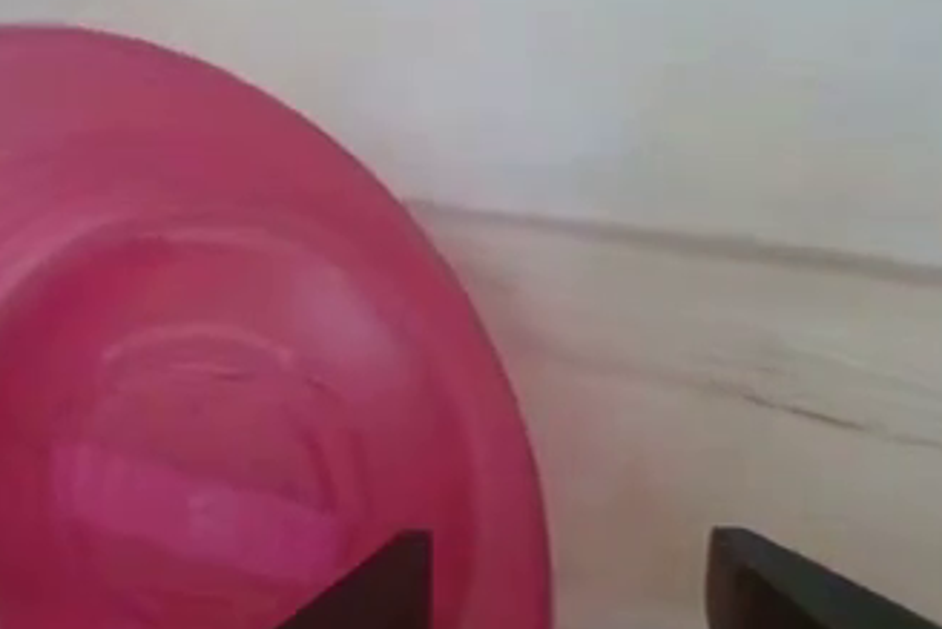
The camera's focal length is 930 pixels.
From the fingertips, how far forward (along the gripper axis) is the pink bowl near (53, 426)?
0.041 metres ahead.
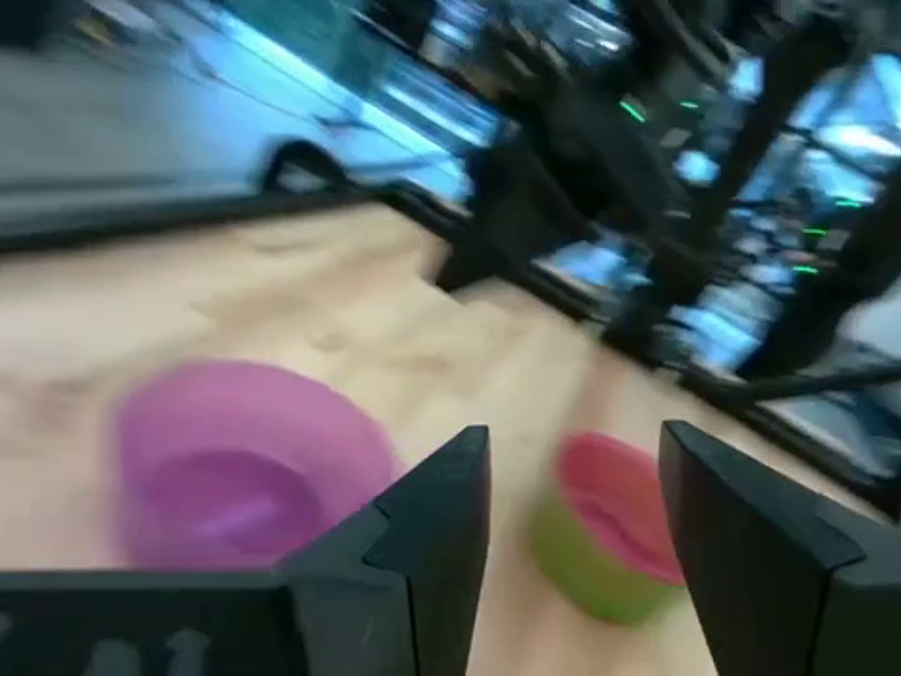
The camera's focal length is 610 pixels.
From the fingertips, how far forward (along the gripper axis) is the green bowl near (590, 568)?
0.171 metres ahead.
